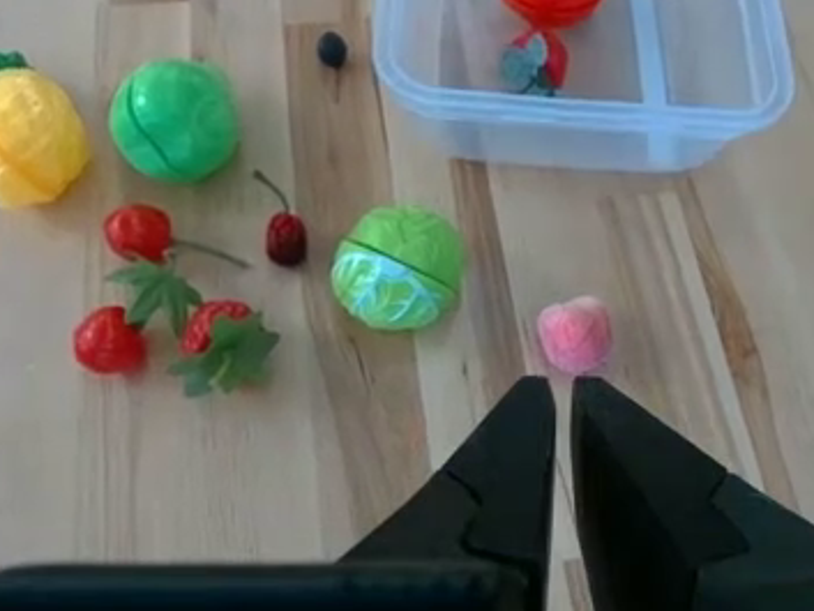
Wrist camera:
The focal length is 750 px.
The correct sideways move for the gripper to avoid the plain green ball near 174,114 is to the right.
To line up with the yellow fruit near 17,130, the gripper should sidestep left.
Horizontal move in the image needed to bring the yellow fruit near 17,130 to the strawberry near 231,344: right.
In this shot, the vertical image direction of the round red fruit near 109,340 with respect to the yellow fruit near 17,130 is down.
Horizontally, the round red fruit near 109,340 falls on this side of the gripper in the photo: left
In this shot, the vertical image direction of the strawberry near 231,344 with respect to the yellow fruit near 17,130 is down.
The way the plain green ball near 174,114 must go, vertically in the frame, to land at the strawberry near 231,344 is down.
